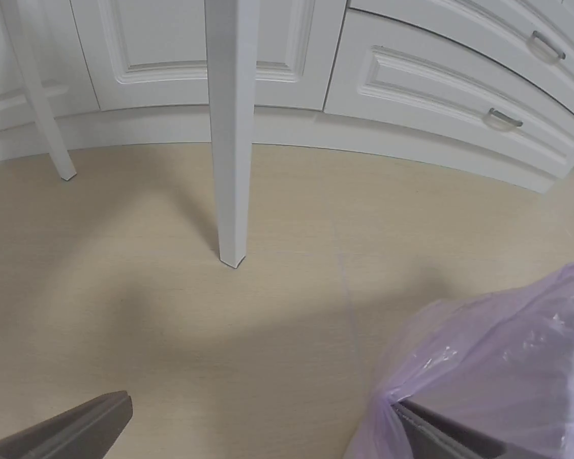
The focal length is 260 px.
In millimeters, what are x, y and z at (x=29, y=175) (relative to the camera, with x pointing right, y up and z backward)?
(-518, 135, -387)

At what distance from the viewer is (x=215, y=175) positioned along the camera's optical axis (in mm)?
225

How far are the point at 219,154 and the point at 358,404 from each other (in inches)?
11.19

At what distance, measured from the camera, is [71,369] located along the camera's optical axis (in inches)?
8.09

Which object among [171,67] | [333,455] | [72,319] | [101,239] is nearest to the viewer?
[333,455]

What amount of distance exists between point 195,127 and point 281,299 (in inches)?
14.20

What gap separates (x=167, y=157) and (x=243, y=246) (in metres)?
0.273

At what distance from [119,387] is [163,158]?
39.4cm

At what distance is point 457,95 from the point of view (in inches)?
17.49

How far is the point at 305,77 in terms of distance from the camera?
1.361ft

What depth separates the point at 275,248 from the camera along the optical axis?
36.1 centimetres

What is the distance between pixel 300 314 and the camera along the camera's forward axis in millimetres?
303

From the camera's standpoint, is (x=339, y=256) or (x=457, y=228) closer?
(x=339, y=256)

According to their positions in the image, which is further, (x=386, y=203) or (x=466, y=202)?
(x=466, y=202)

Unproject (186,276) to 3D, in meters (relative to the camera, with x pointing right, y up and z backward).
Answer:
(-0.125, -0.058, -0.310)

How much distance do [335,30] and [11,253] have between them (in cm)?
60.8

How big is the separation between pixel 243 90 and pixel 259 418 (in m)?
0.287

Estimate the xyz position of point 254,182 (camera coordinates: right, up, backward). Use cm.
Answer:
(-5.3, 8.1, -44.5)

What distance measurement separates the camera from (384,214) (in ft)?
1.458

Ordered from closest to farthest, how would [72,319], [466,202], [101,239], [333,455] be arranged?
1. [333,455]
2. [72,319]
3. [101,239]
4. [466,202]

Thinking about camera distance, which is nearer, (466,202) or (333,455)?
(333,455)

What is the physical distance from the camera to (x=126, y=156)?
449 mm

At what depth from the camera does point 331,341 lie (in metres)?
0.288
